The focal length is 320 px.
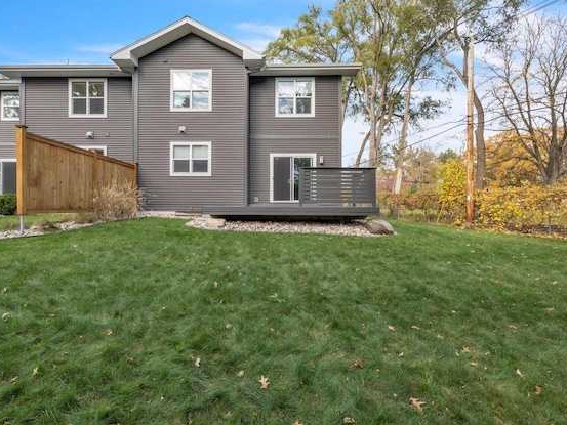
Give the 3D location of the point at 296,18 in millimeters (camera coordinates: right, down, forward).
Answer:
(852, -12681, 21081)

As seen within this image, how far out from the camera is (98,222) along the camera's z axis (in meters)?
7.09

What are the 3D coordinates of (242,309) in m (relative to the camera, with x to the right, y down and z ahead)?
(-0.43, 1.01, 3.34)

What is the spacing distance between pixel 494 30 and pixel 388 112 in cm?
681

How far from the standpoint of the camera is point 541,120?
1593 cm

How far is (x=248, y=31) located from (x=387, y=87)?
32.3ft

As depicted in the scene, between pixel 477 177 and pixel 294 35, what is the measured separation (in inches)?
568

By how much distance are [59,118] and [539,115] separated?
69.3ft

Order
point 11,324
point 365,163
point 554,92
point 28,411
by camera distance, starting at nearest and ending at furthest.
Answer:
point 28,411 → point 11,324 → point 554,92 → point 365,163

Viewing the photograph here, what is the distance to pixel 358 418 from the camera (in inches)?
80.8

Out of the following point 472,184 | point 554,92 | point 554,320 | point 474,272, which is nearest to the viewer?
point 554,320

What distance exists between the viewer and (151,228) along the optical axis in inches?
254

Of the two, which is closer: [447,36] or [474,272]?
[474,272]

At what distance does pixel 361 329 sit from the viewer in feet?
10.4

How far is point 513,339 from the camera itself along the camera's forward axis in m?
3.17

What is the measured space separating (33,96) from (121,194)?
7.70 m

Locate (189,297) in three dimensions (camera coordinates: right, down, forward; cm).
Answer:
(-103, 93, 351)

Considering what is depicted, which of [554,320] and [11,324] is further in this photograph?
[554,320]

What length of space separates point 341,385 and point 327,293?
5.38 feet

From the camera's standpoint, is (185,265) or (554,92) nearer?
(185,265)

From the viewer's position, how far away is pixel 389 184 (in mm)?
31819

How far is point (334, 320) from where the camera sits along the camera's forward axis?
330 centimetres

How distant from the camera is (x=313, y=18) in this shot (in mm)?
20849
